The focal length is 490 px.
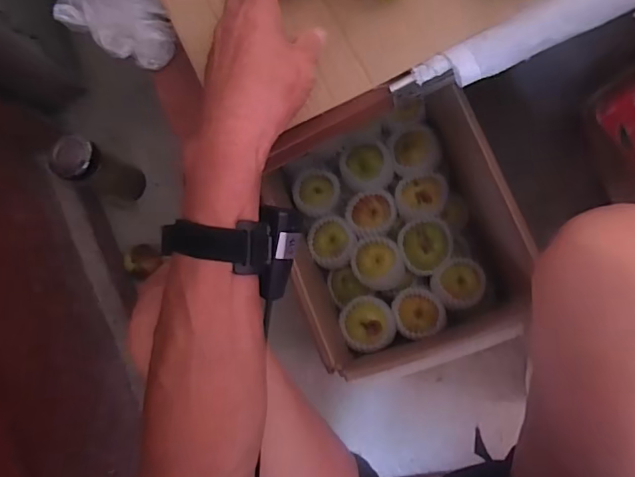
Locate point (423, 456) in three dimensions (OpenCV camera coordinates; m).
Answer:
(0.176, 0.360, 0.801)

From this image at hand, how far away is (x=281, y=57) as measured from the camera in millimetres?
330

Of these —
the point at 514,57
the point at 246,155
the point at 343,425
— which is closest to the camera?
the point at 246,155

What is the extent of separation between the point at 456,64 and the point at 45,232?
0.697 m

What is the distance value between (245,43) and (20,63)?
2.286ft

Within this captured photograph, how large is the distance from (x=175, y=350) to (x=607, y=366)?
0.922 ft

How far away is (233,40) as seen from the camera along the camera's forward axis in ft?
1.085

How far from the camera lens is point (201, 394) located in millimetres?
304

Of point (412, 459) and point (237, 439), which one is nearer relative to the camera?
point (237, 439)

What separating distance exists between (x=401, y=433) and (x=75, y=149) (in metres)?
0.689

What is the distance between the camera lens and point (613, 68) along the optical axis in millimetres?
694

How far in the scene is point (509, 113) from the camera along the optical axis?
3.045 feet

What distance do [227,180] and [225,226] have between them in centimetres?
2.9

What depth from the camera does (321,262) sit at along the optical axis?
0.757m

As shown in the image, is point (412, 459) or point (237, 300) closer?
point (237, 300)

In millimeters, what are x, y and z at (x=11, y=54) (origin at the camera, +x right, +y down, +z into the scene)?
(-502, -301, 811)

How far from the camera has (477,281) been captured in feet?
2.262

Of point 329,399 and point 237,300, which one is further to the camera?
point 329,399

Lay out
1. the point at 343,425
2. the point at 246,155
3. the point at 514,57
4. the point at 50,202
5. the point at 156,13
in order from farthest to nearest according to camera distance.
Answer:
the point at 50,202 > the point at 343,425 > the point at 156,13 > the point at 514,57 > the point at 246,155

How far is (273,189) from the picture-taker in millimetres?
626

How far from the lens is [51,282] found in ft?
2.452

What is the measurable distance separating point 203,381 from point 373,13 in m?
0.351

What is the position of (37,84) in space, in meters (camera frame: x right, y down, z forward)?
(-0.496, -0.272, 0.875)
